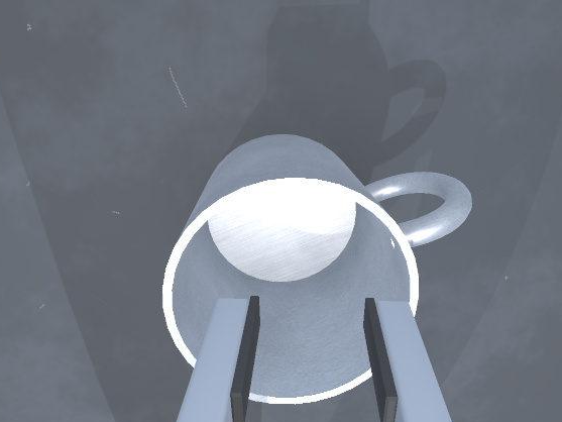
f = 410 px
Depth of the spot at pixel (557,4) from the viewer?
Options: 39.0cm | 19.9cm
19.9cm
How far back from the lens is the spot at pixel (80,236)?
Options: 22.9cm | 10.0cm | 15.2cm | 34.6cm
22.9cm
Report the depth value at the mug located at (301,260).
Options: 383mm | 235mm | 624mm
235mm
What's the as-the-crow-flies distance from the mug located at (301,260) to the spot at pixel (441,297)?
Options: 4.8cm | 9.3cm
9.3cm
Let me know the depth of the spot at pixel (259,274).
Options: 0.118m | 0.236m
0.236m
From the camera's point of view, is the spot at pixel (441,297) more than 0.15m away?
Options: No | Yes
Yes
